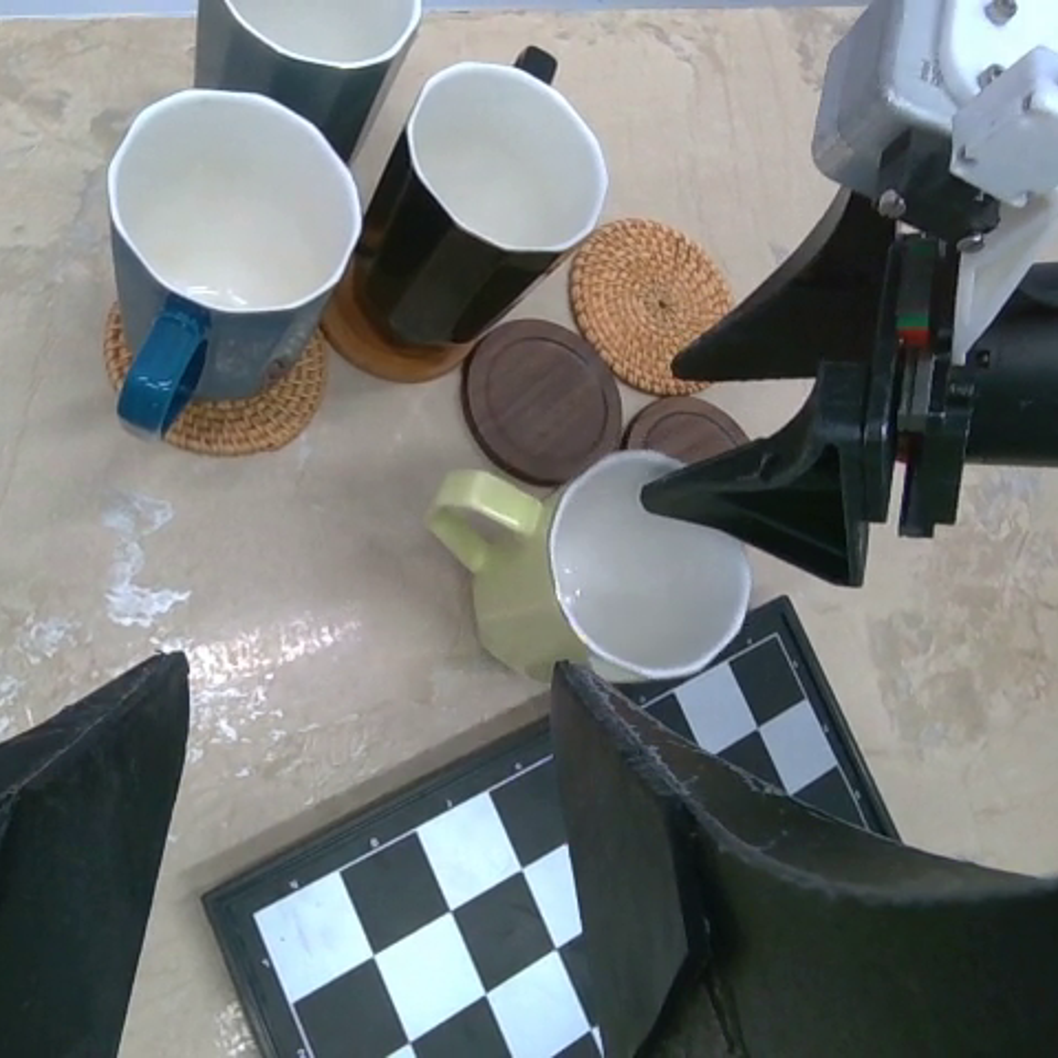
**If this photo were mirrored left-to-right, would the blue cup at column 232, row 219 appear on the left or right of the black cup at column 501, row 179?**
right

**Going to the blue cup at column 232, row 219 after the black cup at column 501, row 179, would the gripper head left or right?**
left

